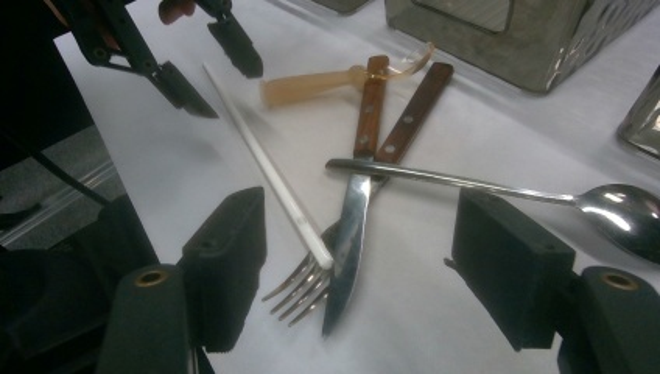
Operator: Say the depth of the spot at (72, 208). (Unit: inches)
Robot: Maybe 46.6in.
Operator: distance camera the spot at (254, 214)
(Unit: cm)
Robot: The camera is 8.7cm from the spot at (254, 214).
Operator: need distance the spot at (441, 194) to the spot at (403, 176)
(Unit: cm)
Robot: roughly 2.4cm
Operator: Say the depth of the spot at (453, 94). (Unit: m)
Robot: Somewhere near 0.234m.
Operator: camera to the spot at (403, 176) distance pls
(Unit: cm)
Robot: 19.0cm.
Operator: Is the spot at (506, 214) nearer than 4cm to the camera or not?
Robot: Nope.
